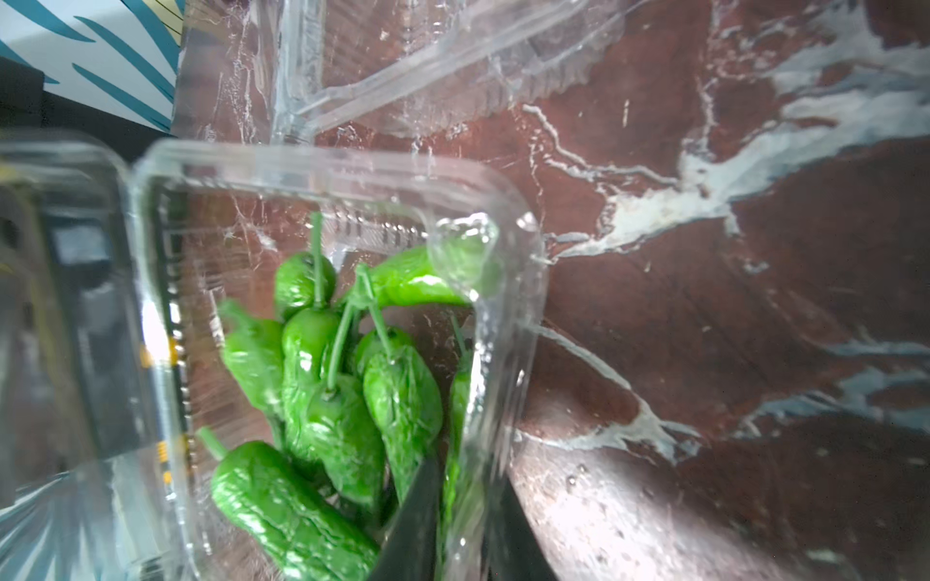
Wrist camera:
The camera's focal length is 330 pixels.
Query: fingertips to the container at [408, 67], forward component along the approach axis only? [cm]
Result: Estimated 13.9 cm.
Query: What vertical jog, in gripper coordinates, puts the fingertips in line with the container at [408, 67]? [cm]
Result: Shift 10.7 cm up.
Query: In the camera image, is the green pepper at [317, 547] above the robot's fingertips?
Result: No.
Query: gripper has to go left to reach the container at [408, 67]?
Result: Yes.
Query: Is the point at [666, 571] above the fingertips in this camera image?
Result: No.
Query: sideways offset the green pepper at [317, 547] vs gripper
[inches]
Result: Something like 1.7 in left.
